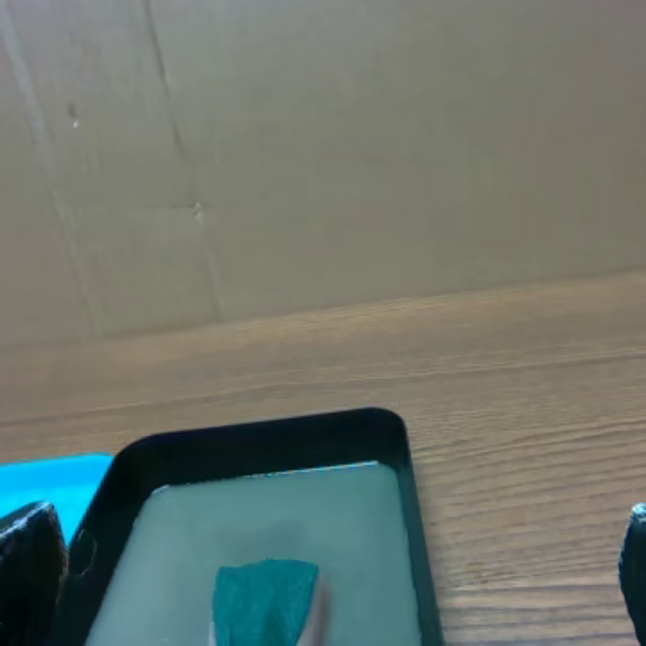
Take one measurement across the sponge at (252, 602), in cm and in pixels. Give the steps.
Physical size ~ 4.7 cm
Opposite edges: (212, 602), (313, 602)
Size in the image = 313 - 212 = 101 px
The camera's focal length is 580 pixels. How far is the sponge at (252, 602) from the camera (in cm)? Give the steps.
Distance = focal length * physical size / size in the image = 580 * 4.7 / 101 = 27.0 cm
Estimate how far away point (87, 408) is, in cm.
51.7
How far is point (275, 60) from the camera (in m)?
0.55
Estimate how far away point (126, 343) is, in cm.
63.1
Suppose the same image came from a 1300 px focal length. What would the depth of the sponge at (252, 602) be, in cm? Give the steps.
Distance = focal length * physical size / size in the image = 1300 * 4.7 / 101 = 60.5 cm
